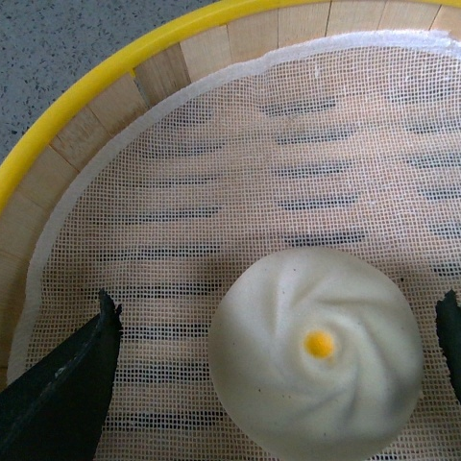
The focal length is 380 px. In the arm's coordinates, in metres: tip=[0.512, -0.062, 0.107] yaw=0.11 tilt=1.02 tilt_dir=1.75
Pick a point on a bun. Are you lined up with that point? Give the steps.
Bun: at (310, 360)
Spot straight below the gripper: (270, 316)
Gap right in the picture ≈ 0.009 m
Gap up in the picture ≈ -0.014 m
Picture right, in the arm's axes = (cos(yaw), sin(yaw)) = (cos(0.11), sin(0.11)) = (0.994, 0.110)
Picture up, in the arm's axes = (-sin(yaw), cos(yaw)) = (-0.110, 0.994)
Move = gap right × picture right + gap up × picture up = 0.009 × (0.994, 0.110) + (-0.014) × (-0.110, 0.994) = (0.010, -0.013) m
Target = tip + move = (0.512, -0.062) + (0.010, -0.013) = (0.522, -0.075) m
Length of the move = √(0.010² + (-0.013)²) = 0.016 m
Lined up (within 0.02 m)? 0.016 < 0.02, so yes
